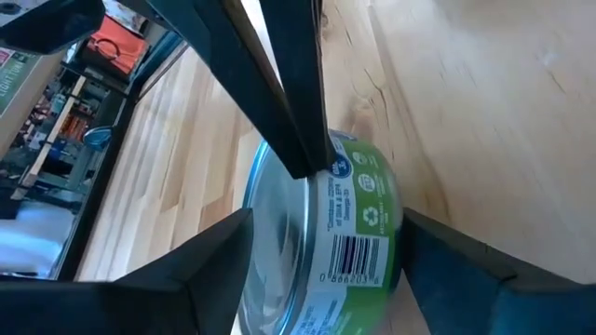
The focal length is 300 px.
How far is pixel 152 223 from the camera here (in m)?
0.313

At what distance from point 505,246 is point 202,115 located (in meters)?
0.304

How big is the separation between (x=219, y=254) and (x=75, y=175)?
371.7 centimetres

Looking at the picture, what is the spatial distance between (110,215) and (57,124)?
3.447 m

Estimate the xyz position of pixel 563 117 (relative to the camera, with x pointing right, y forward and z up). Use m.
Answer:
(0.090, 0.102, 0.018)

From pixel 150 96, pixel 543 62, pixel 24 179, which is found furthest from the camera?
pixel 24 179

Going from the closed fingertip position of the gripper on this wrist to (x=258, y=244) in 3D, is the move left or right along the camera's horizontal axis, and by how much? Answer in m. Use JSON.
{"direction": "left", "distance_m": 0.025}

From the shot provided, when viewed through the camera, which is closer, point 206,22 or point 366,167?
point 206,22

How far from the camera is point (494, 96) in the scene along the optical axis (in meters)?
0.121

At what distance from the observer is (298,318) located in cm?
8.0

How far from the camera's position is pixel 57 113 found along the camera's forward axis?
311.4cm

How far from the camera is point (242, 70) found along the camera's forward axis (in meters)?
0.071

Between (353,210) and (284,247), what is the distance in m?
0.028

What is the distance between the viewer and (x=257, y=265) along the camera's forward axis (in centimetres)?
10.9

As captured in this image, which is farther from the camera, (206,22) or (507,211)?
(507,211)

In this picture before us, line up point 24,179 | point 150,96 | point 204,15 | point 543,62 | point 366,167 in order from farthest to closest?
point 24,179 → point 150,96 → point 543,62 → point 366,167 → point 204,15

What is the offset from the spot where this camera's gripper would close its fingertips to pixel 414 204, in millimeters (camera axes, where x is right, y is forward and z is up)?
(38, 17, 5)

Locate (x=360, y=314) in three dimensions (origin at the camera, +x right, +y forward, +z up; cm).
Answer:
(1.8, 8.7, -4.2)

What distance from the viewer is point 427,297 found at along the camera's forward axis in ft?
0.278

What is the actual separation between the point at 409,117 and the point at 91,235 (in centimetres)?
49.4

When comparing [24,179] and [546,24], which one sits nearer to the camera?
[546,24]

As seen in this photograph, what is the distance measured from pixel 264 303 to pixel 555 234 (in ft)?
0.307

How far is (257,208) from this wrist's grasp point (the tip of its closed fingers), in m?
0.028

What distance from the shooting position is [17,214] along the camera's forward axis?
3780mm

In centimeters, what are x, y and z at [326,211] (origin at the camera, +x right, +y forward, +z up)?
(0.7, 8.1, -1.1)

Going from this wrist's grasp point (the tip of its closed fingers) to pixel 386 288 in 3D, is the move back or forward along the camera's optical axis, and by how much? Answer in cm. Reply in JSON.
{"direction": "back", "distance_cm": 2.1}

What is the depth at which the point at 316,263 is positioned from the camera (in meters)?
0.078
